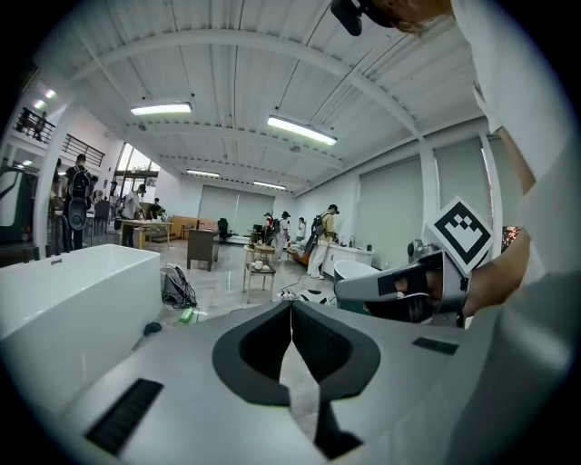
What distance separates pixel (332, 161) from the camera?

Roughly 305.2 centimetres from the viewpoint.

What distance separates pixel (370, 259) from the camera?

Roughly 234.6 centimetres from the viewpoint.

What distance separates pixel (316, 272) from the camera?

Roughly 300.8 centimetres from the viewpoint.

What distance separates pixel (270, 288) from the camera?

Roughly 212.2 centimetres from the viewpoint.

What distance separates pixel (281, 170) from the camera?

Roughly 435.6 centimetres from the viewpoint.

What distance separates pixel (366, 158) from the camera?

Roughly 248.6 centimetres from the viewpoint.

